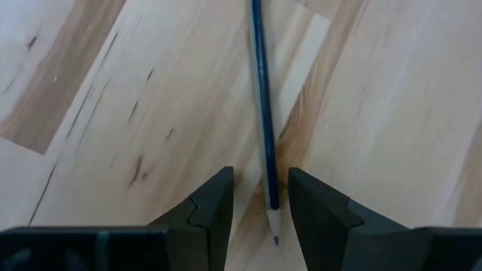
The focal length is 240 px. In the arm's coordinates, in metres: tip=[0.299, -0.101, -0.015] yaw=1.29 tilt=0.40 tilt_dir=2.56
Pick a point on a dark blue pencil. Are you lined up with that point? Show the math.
Dark blue pencil: pixel (263, 121)
Spot straight below the gripper: (265, 180)
Offset right in the picture ≈ -0.001 m
Offset up in the picture ≈ 0.027 m
Picture right, in the arm's axes = (cos(yaw), sin(yaw)) = (cos(1.29), sin(1.29)) = (0.277, 0.961)
Picture up, in the arm's axes = (-sin(yaw), cos(yaw)) = (-0.961, 0.277)
Move = offset right × picture right + offset up × picture up = -0.001 × (0.277, 0.961) + 0.027 × (-0.961, 0.277) = (-0.026, 0.007) m
Target = tip + move = (0.299, -0.101) + (-0.026, 0.007) = (0.273, -0.094) m
Length of the move = √((-0.026)² + 0.007²) = 0.027 m
Lined up (within 0.02 m)? 0.027 ≥ 0.02, so no
